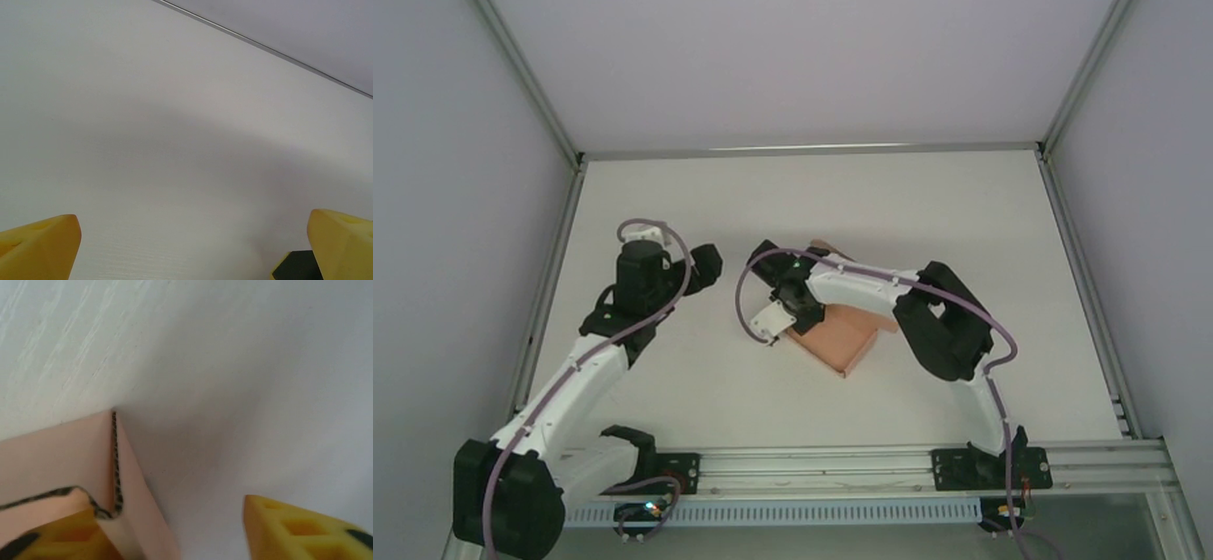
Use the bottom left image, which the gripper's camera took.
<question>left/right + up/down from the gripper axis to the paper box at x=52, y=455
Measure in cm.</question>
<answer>3.4 cm to the left, 4.1 cm up.</answer>
